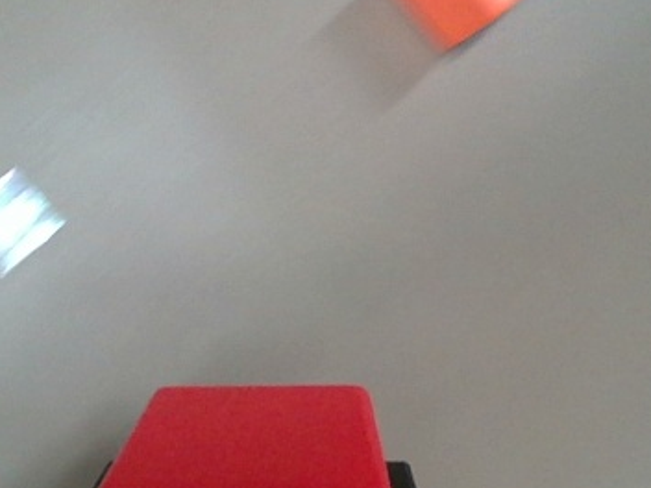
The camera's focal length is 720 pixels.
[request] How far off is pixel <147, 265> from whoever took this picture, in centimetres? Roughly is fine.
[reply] Roughly 29 centimetres
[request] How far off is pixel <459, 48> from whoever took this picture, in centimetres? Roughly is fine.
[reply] Roughly 36 centimetres
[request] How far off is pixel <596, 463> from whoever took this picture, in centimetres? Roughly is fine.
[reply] Roughly 37 centimetres
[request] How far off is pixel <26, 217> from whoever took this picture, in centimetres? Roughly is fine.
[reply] Roughly 28 centimetres
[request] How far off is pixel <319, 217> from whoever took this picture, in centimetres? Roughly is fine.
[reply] Roughly 32 centimetres
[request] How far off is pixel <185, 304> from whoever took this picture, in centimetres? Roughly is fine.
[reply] Roughly 30 centimetres
